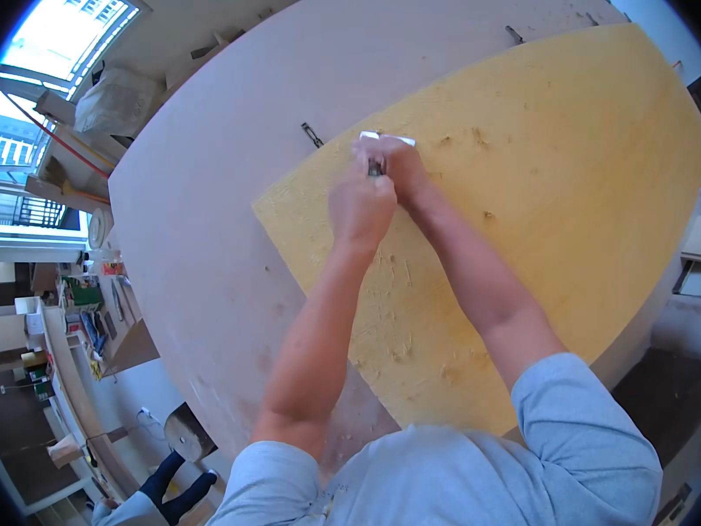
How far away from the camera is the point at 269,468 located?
187 mm

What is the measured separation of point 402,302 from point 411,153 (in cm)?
24.6

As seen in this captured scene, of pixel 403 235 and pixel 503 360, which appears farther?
pixel 403 235

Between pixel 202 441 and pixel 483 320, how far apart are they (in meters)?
1.348

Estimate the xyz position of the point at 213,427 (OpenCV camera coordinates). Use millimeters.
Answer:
(-363, 428, 543)

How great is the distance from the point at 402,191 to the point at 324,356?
9.63 inches

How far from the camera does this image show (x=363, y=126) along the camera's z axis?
45.9 centimetres

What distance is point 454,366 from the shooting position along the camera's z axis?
17.16 inches

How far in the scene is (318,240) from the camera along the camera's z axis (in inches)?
18.50

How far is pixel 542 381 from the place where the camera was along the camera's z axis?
189 mm

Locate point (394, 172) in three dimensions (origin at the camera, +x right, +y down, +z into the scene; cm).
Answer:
(6.3, -13.0, 36.6)

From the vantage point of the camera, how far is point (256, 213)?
49.6 cm

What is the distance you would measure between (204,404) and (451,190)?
735 mm

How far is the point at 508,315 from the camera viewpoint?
0.265 meters

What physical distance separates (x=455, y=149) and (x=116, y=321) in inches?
51.41

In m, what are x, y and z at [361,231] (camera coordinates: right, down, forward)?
(0.012, -0.035, 0.299)

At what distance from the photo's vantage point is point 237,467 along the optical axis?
209 mm

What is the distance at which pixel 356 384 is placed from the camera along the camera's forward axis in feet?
1.577

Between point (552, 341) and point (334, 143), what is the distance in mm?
463
